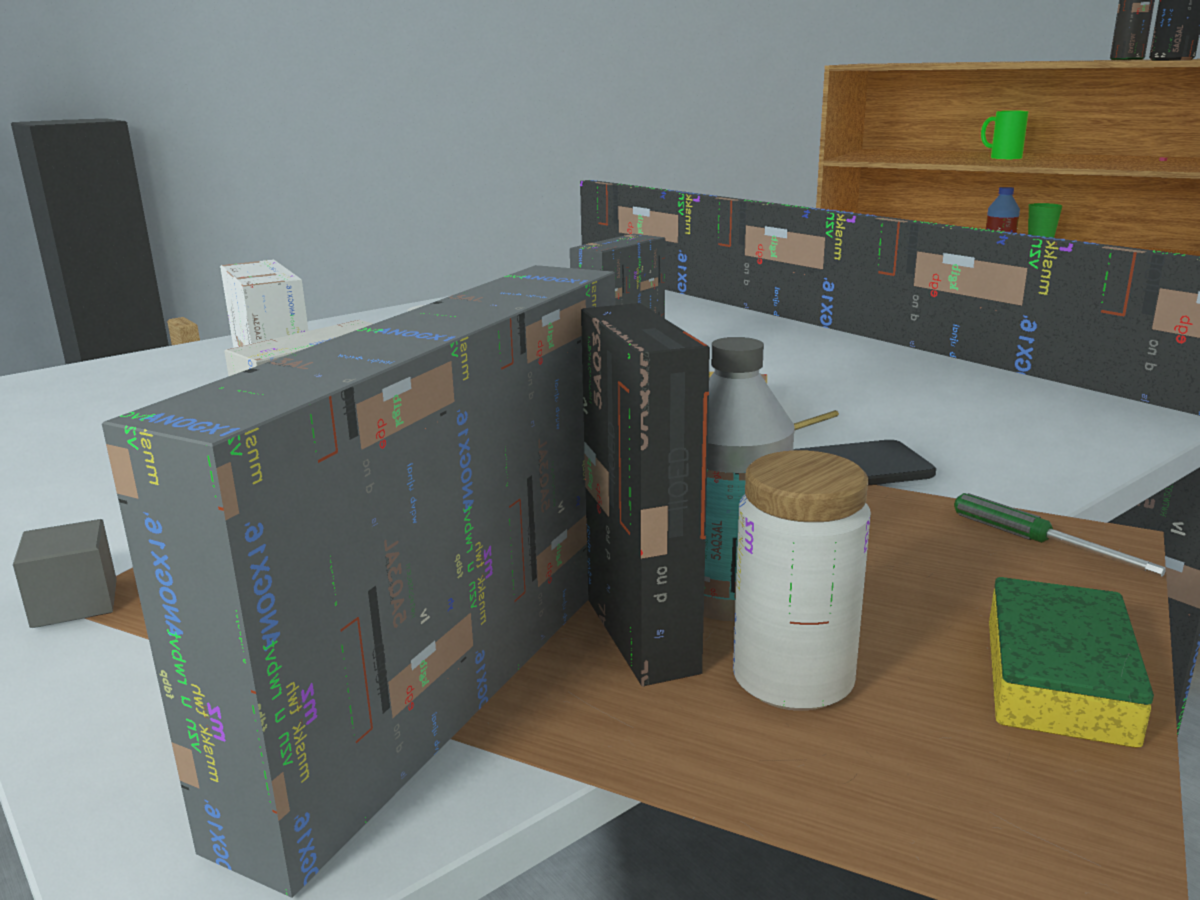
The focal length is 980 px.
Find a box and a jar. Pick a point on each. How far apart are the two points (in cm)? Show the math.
Box: pixel (646, 486), depth ≈ 49.2 cm
Jar: pixel (800, 578), depth ≈ 47.9 cm
Gap in the image plane ≈ 8.7 cm
Depth gap = 49.2 − 47.9 = 1.3 cm
Total distance = √(gap in the image plane² + depth gap²) = √(8.7² + 1.3²) = 8.8 cm
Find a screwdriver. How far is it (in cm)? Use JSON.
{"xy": [1037, 529], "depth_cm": 67.7}
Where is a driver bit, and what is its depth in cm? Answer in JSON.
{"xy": [816, 419], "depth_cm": 91.5}
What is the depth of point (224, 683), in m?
0.374
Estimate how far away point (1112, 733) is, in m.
0.481
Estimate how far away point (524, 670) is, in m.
0.553
